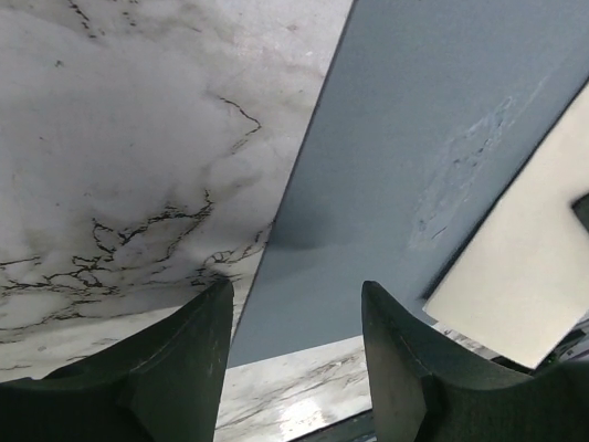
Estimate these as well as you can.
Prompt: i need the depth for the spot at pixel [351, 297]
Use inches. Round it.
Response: 8 inches.

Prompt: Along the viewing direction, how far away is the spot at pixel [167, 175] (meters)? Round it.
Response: 0.11 meters.

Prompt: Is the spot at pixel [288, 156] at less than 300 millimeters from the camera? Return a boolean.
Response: True

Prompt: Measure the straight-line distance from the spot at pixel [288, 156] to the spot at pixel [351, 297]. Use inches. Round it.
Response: 4 inches.

